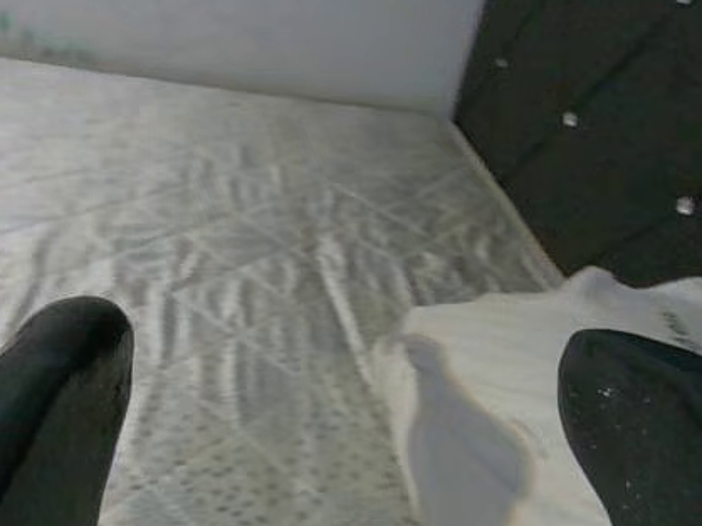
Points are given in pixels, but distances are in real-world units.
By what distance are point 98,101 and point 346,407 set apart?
2.448 ft

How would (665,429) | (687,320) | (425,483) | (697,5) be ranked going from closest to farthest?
(665,429) < (425,483) < (687,320) < (697,5)

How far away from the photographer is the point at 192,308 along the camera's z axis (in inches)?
27.85

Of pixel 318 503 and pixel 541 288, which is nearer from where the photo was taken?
pixel 318 503

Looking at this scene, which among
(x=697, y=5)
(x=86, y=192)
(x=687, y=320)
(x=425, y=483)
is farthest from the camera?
(x=86, y=192)

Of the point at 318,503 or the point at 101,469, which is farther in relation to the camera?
the point at 318,503

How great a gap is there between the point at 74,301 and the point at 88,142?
3.169ft

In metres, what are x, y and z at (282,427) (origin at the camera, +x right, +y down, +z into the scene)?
(-0.060, 0.145, 0.593)

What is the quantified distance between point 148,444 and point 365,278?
0.364 meters

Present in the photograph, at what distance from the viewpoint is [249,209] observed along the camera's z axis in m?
0.909

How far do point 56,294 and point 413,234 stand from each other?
0.475 meters

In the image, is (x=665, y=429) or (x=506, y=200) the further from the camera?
(x=506, y=200)

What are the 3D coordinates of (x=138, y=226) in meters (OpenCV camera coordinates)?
(-0.258, -0.044, 0.821)

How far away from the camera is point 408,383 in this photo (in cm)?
56.9

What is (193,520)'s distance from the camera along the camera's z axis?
49.0 cm

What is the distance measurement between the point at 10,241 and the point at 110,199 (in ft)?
0.497

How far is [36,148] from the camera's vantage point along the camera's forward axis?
3.064 feet

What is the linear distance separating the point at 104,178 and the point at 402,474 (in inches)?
22.44

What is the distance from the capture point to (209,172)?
0.975 m

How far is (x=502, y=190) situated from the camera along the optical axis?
1.109 metres

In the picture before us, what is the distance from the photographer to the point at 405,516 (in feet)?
1.783

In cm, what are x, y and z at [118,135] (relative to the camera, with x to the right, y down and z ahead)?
(-35.0, -19.1, 102.2)

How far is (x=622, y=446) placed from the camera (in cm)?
8.8
